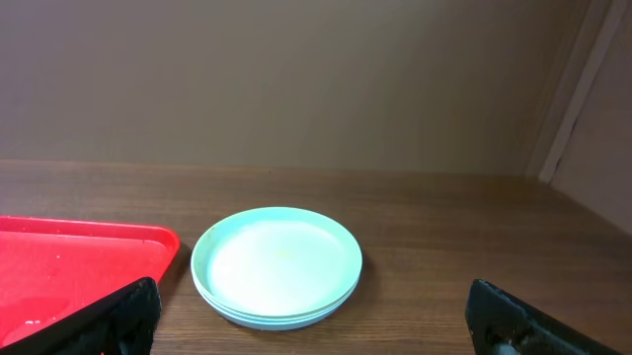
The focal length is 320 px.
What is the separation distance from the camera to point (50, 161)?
1.941 ft

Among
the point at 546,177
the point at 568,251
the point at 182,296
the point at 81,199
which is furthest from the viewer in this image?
the point at 546,177

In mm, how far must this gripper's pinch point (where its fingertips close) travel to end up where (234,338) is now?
228

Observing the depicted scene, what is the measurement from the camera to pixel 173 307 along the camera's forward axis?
1.011 ft

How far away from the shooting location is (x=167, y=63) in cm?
53.7

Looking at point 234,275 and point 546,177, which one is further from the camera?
point 546,177

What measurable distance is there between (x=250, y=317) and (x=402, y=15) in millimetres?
502

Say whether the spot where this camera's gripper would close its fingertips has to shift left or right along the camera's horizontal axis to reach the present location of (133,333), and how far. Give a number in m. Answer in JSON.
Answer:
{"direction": "left", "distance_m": 0.046}

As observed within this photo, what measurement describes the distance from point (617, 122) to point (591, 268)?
28.0cm

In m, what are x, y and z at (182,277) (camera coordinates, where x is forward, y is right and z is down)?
(0.345, -0.142, 0.110)

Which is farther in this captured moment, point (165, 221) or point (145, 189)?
point (145, 189)

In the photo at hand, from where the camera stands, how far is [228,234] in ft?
1.281

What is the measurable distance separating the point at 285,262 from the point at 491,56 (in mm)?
503

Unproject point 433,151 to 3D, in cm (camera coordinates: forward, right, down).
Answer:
(63.1, 23.6, -4.9)

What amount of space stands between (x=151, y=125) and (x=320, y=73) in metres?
0.320

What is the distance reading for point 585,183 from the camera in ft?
1.875

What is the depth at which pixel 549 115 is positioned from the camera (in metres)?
0.611

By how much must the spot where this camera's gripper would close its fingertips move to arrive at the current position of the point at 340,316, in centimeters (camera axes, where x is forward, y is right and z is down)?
(21.7, 2.7, 10.2)

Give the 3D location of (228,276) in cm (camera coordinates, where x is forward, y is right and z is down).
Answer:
(33.9, -9.0, 10.6)

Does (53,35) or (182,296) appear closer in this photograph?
(182,296)

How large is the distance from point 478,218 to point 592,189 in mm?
247

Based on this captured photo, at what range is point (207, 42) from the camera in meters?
0.527

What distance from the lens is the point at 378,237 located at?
1.426 ft

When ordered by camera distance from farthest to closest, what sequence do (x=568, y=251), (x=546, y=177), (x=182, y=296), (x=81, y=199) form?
(x=546, y=177)
(x=81, y=199)
(x=568, y=251)
(x=182, y=296)

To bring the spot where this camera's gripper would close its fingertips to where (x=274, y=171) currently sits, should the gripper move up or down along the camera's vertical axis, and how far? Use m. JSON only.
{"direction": "up", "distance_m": 0.045}

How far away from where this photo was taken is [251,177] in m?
0.575

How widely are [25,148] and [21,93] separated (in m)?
0.105
